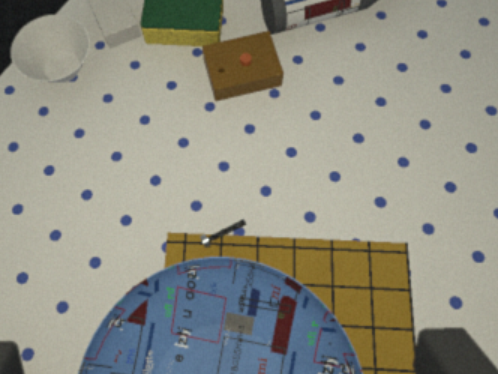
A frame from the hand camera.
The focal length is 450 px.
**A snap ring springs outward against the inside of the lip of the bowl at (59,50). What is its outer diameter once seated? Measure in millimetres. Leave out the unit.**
91

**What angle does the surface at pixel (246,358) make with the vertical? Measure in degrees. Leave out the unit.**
90

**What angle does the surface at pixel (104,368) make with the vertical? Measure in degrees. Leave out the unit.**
40

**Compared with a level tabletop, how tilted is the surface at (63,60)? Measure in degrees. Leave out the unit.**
0

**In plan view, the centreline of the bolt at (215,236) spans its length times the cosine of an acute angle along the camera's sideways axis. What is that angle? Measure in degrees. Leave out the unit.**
28

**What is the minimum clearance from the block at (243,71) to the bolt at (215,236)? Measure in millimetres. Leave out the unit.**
156

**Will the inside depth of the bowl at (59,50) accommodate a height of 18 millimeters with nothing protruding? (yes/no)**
Yes.

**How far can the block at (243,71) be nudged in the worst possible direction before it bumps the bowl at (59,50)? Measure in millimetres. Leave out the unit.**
133

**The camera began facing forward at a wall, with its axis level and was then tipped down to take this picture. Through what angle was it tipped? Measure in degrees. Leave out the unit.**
69

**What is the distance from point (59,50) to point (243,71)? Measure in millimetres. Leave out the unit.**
241

